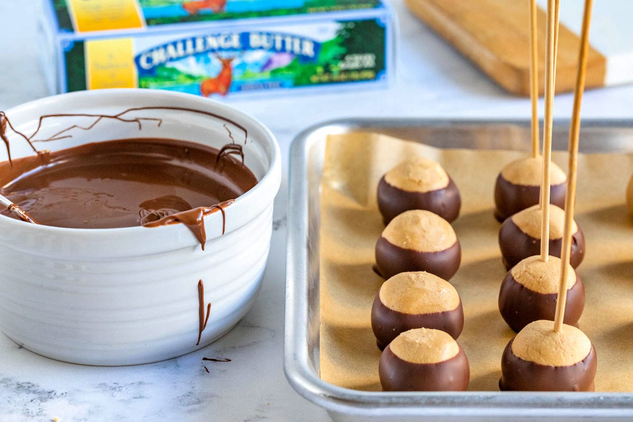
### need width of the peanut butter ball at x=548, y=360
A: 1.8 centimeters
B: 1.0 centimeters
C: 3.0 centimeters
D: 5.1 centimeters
C

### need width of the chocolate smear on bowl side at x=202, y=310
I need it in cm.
0.4 centimeters.

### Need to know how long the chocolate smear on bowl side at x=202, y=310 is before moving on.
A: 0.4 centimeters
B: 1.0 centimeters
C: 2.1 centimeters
C

